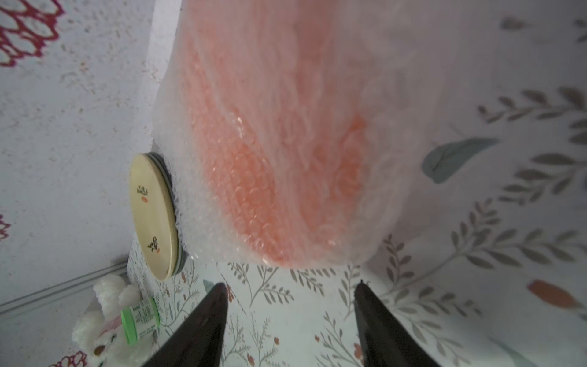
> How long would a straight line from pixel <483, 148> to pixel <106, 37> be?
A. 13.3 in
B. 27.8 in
A. 13.3 in
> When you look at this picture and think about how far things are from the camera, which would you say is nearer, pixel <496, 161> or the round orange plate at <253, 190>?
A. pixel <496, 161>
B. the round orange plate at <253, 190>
A. pixel <496, 161>
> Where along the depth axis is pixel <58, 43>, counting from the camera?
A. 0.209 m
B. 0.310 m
A. 0.209 m
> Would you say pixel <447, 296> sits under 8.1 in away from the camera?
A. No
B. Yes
B. Yes
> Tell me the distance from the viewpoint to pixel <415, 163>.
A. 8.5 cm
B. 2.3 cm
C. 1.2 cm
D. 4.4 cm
A. 8.5 cm
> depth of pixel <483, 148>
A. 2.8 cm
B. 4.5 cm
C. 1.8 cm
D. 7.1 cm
D. 7.1 cm
